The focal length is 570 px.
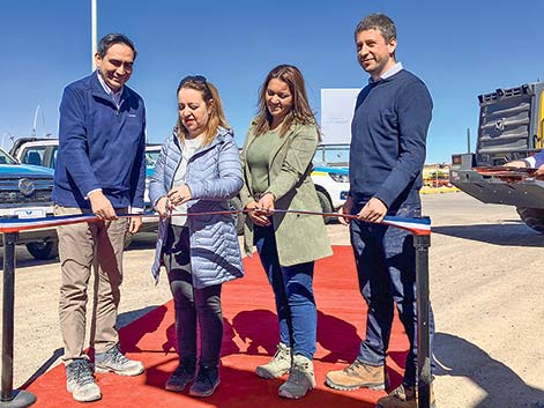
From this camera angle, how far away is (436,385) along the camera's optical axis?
359 centimetres

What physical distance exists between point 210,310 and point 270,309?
6.85 ft

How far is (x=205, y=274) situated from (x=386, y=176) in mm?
1125

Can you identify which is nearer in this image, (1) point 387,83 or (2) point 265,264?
(1) point 387,83

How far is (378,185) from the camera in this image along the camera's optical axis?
3073mm

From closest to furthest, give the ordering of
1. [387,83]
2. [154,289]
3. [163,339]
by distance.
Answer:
1. [387,83]
2. [163,339]
3. [154,289]

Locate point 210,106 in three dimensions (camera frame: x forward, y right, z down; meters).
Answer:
(3.36, -0.36, -0.57)

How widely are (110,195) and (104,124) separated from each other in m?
0.44

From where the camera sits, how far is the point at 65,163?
131 inches

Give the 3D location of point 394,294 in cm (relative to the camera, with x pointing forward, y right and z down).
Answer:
(307, 65, 48)

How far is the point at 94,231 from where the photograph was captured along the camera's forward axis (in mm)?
3462

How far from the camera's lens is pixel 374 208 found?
2.83 m

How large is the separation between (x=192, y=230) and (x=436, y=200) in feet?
71.9

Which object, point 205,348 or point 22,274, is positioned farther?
point 22,274

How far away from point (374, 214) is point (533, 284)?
179 inches

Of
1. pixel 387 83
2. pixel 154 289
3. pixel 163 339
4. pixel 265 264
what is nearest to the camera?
pixel 387 83

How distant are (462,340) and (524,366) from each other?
66 centimetres

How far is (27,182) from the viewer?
7.44m

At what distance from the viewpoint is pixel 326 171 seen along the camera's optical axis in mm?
12146

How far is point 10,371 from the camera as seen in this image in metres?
3.12

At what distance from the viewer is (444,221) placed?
1432cm

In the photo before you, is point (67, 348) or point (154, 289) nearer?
point (67, 348)

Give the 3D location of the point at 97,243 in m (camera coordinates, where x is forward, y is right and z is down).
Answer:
(3.54, -1.10, 0.25)
